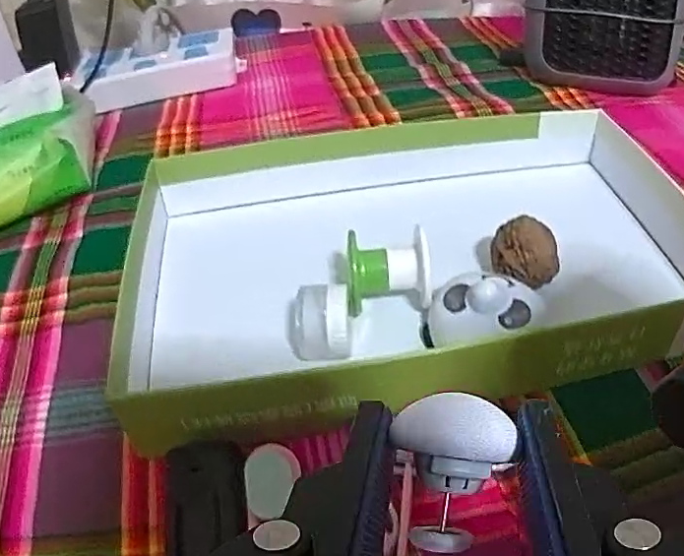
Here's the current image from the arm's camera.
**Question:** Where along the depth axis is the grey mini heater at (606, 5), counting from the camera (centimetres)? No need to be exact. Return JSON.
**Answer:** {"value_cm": 36}

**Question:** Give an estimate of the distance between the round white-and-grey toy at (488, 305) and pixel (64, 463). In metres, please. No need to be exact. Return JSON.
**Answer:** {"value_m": 0.17}

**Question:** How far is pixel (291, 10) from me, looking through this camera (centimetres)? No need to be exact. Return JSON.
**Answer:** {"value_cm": 52}

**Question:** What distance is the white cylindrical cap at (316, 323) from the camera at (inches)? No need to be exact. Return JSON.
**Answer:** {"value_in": 8}

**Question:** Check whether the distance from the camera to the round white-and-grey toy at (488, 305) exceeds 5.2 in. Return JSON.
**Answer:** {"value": true}

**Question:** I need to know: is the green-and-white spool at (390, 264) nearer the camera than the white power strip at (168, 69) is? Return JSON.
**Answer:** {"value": true}

